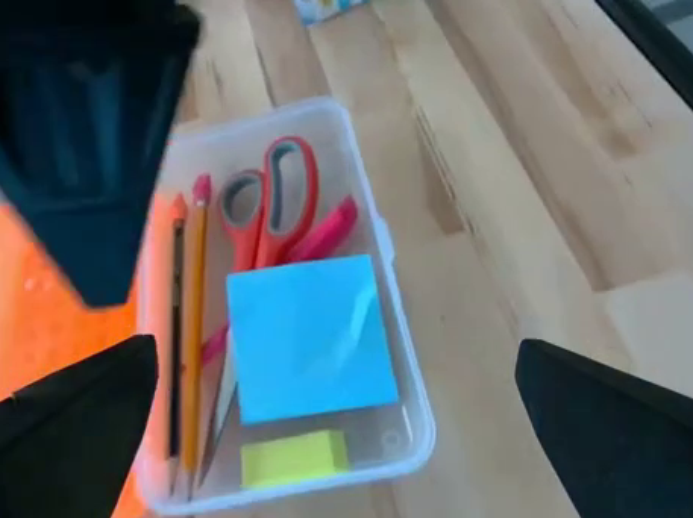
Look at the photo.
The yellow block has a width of 2.3 centimeters.
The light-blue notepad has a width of 7.7 centimeters.
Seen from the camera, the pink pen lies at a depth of 27.7 centimeters.
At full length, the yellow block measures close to 5.1 centimeters.
